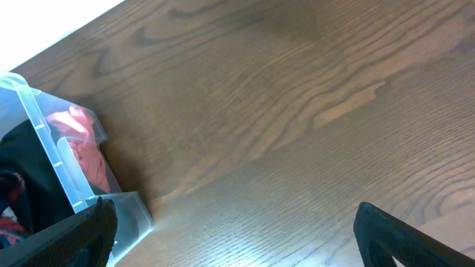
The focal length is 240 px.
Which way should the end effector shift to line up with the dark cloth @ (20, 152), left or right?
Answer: Hmm, left.
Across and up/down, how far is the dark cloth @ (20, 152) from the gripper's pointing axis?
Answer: Move 28.9cm to the left and 8.6cm down.
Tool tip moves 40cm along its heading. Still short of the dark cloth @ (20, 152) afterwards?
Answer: no
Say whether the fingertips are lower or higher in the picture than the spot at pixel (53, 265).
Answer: In the picture, the fingertips appear higher than the spot at pixel (53, 265).
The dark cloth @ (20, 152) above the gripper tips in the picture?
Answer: Yes.
